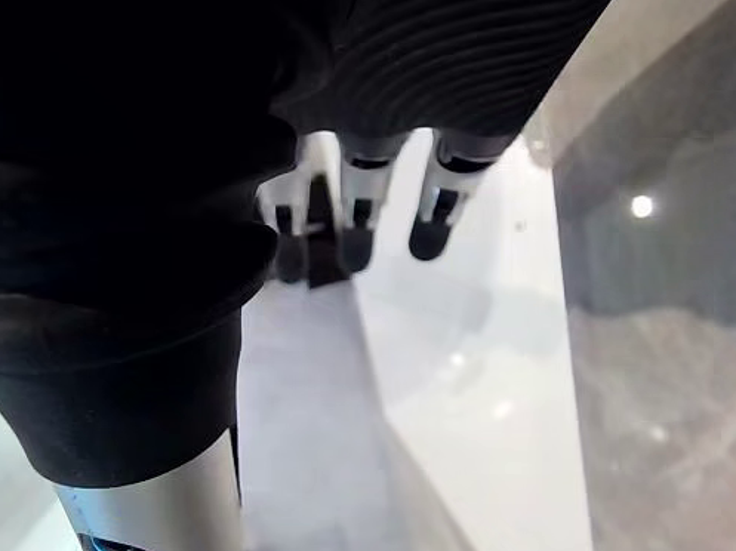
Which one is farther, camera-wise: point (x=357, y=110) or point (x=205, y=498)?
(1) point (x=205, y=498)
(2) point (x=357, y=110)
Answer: (2)
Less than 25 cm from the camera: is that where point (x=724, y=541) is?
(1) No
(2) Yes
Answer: (2)
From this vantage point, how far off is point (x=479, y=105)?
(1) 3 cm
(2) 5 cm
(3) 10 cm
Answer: (3)
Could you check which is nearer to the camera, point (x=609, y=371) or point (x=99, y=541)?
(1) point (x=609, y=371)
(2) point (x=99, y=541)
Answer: (2)
